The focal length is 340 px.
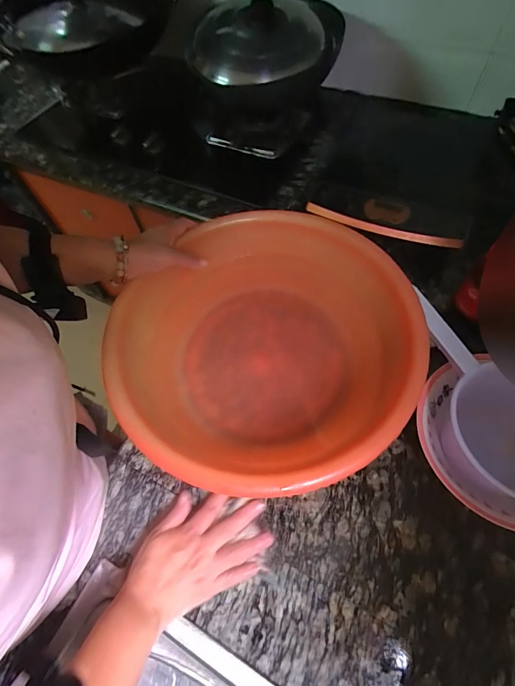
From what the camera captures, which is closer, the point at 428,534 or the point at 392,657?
the point at 392,657

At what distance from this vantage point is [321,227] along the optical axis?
49.2 cm

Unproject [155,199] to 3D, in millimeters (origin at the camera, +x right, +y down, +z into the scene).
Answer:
(-214, -300, 709)

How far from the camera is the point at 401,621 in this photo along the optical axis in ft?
1.206

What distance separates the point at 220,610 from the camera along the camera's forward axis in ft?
1.254

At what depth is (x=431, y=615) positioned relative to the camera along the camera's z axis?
369 millimetres

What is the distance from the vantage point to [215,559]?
0.382 m

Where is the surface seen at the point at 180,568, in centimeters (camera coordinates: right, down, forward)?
(-8.4, 24.6, 36.9)

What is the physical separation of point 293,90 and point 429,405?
2.105 ft

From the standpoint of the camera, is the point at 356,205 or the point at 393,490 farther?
the point at 356,205

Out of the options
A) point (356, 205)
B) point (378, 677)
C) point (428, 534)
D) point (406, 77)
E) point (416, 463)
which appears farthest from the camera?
point (406, 77)

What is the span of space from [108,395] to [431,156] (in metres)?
0.870

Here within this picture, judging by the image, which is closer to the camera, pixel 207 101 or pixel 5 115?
pixel 207 101

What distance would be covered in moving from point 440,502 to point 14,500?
0.447 m

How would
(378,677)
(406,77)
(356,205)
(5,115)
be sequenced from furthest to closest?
1. (5,115)
2. (406,77)
3. (356,205)
4. (378,677)

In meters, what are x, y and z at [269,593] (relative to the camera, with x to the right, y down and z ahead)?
(0.014, 0.285, 0.386)

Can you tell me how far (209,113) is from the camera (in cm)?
82.3

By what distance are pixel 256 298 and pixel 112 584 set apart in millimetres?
421

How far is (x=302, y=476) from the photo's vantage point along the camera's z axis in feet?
1.076

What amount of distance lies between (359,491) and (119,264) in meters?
0.411

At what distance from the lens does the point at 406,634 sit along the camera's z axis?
1.189 feet

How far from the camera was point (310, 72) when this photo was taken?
2.208 feet

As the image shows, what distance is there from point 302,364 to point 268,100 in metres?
0.562
